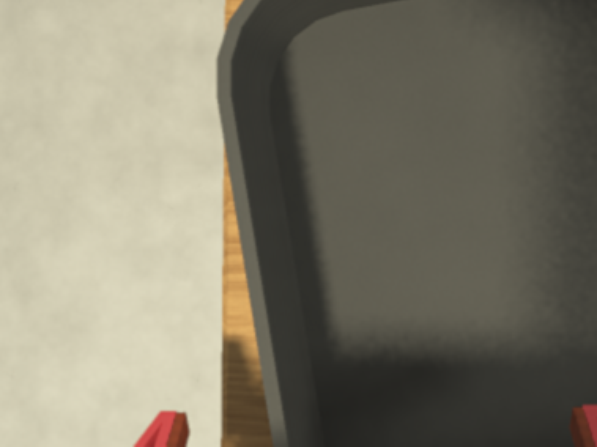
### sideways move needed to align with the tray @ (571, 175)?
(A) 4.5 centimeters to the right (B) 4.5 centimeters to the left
(A)

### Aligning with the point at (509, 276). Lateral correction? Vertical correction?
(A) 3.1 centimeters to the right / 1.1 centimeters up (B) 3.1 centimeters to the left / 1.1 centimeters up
(A)

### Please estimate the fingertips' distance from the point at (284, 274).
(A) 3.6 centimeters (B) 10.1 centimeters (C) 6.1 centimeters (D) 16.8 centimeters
(A)

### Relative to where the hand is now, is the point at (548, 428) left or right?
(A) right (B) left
(A)

